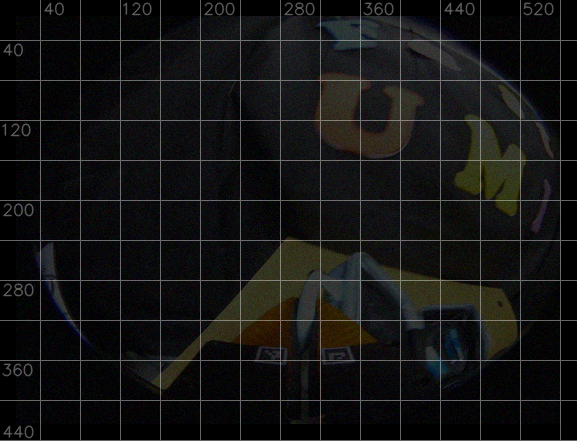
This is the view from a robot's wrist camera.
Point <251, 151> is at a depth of 49.2 cm.
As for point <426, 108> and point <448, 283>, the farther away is point <448, 283>.
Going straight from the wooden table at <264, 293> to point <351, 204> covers 34.2 cm.
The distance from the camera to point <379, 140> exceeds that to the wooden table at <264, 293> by 5.7 cm.
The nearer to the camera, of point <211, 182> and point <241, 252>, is point <211, 182>.
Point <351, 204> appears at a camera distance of 47.6 cm.
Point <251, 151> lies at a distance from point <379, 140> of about 36.0 cm.
